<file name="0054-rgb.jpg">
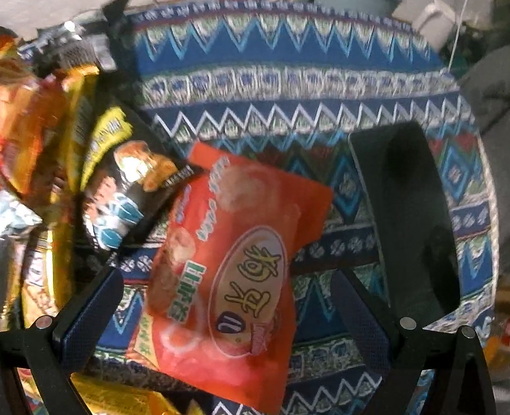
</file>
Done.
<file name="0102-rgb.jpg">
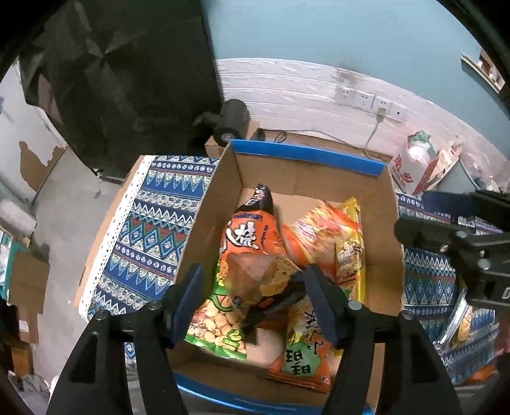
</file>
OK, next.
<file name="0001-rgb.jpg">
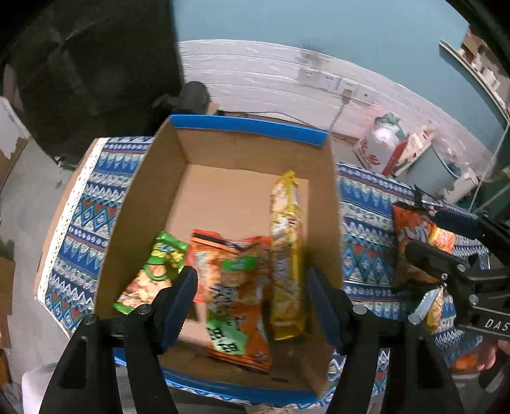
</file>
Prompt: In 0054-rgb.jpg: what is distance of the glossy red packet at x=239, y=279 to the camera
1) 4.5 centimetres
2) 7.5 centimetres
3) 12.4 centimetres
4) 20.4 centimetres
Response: 3)

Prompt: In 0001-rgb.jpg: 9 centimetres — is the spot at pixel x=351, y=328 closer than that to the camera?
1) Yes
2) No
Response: 1)

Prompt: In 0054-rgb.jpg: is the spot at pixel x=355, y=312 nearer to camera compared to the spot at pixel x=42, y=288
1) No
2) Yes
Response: 2)

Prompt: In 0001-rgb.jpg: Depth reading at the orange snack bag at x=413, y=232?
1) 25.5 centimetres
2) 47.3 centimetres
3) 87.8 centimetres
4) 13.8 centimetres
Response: 1)

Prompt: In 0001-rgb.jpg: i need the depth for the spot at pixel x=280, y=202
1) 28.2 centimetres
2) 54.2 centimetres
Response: 1)

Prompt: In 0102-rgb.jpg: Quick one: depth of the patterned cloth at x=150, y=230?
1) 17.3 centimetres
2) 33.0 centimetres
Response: 2)

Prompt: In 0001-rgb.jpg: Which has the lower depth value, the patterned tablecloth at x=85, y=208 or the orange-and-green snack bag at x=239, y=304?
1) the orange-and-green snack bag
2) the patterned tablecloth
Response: 1)

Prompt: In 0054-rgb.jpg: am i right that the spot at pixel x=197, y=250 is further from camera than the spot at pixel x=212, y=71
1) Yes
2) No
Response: 2)

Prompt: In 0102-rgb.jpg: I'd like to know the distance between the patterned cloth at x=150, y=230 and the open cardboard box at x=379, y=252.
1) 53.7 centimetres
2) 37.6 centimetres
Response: 2)

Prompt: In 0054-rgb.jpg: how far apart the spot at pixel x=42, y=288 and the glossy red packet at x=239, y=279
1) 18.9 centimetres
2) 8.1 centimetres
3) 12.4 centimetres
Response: 3)

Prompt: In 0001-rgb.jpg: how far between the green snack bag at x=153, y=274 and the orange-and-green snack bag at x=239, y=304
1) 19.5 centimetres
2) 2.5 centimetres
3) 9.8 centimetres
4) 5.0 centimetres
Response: 3)

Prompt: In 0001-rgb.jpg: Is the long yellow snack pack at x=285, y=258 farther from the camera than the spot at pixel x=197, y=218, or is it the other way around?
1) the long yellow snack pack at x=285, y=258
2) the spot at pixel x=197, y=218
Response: 2)

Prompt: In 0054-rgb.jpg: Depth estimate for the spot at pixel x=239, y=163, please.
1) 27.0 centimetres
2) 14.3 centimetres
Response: 2)

